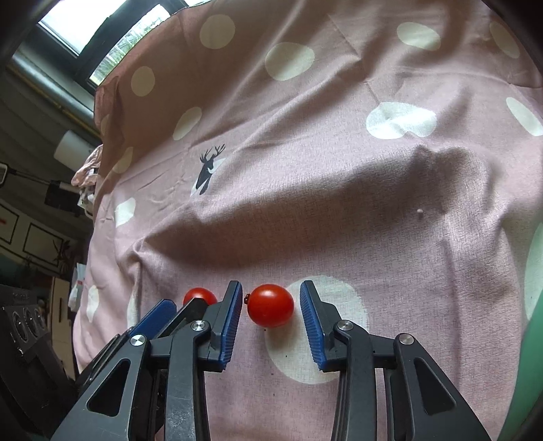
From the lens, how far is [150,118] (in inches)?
12.84

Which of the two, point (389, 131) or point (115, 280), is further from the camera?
point (115, 280)

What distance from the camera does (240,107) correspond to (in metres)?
0.226

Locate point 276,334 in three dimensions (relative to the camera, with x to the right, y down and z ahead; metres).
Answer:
(0.004, 0.067, 0.126)

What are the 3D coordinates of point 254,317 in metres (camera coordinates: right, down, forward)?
(-0.010, 0.050, 0.117)

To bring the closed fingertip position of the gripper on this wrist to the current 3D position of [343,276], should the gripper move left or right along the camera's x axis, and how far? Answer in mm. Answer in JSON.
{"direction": "right", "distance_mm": 43}

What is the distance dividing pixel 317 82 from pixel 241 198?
15.8 centimetres

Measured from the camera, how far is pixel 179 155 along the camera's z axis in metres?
0.265

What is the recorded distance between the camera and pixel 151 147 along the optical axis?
1.086 feet

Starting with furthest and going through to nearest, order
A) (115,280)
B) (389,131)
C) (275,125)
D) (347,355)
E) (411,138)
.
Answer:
(115,280), (275,125), (389,131), (411,138), (347,355)

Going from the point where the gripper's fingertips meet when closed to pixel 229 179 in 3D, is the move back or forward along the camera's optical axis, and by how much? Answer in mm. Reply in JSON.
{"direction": "forward", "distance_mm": 32}

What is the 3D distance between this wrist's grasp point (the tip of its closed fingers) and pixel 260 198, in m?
0.058

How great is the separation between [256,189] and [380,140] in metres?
0.097

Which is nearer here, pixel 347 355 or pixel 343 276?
pixel 347 355

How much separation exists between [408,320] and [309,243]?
78mm

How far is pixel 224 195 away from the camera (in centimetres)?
15.2

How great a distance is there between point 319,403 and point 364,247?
0.336 feet

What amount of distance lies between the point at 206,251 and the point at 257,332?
74 mm

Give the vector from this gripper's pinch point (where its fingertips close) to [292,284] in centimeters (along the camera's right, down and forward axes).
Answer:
(1.3, -0.2, 0.5)

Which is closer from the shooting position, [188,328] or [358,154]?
[188,328]

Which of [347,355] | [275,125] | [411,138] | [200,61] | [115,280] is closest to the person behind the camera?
[347,355]

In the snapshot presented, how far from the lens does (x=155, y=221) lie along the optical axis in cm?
23.2

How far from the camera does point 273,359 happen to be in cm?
12.0

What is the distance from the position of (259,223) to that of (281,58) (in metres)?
0.231

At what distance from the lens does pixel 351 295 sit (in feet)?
0.375

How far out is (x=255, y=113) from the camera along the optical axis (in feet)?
0.717

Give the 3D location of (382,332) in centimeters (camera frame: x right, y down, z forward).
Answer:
(6.3, 5.7, 9.6)
